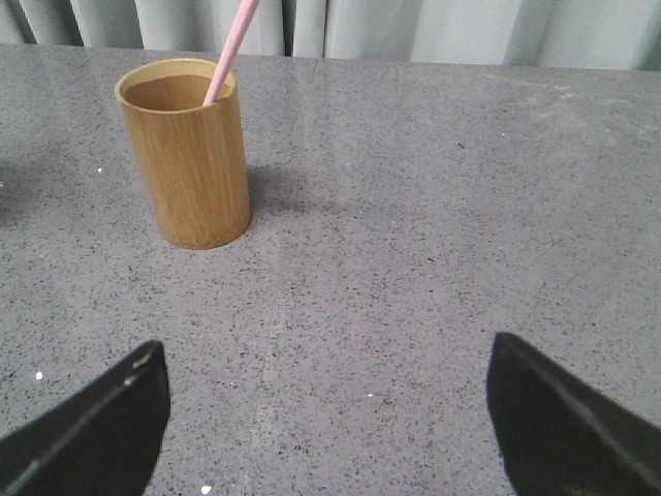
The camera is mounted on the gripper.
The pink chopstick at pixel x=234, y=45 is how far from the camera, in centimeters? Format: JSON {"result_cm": 30.2}
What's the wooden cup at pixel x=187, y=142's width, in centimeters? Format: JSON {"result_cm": 7.6}
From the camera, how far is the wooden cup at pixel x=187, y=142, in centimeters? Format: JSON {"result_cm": 34.3}
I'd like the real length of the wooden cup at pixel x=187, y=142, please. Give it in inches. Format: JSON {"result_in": 5.8}
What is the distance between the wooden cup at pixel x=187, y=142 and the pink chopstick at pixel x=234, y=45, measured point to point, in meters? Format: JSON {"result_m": 0.075}
